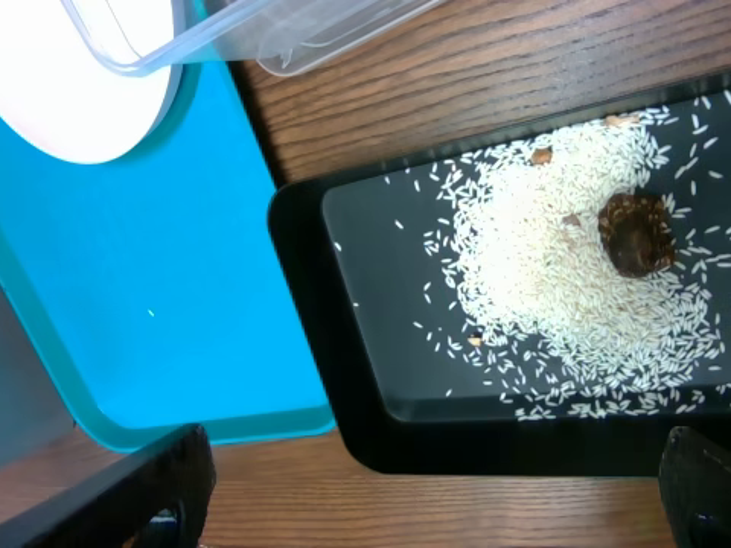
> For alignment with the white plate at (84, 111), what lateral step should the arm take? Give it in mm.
241 left
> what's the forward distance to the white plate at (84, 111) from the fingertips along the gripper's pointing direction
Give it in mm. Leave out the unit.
276
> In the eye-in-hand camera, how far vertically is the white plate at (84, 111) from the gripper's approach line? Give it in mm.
32 up
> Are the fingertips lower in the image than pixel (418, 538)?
no
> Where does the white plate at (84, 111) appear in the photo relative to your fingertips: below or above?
above
